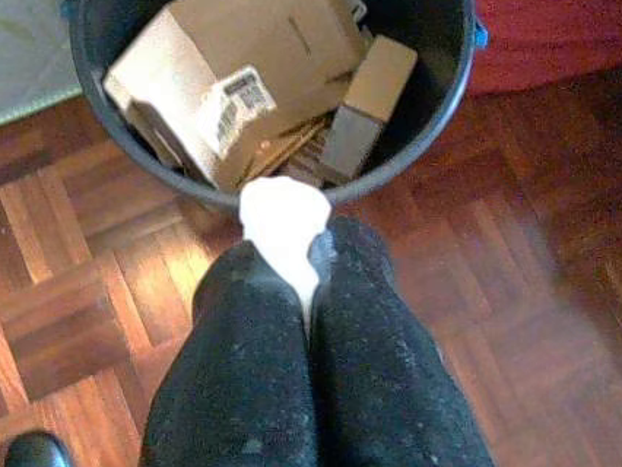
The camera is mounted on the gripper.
depth of the black bin at [275, 26] ... 18.5 inches
the black bin at [275, 26] to the spot at pixel [549, 251] straight line ... 16.7 inches
depth order the spot at pixel [478, 275] vs the spot at pixel [292, 352] - farther ... the spot at pixel [478, 275]
lens-to-spot at pixel [549, 251] distance ... 27.3 inches
z offset the spot at pixel [132, 260] from the spot at pixel [266, 78] ... 5.7 inches
measured depth of the spot at pixel [72, 359] ... 24.3 inches
the spot at pixel [476, 369] depth (from camera) ... 26.3 inches
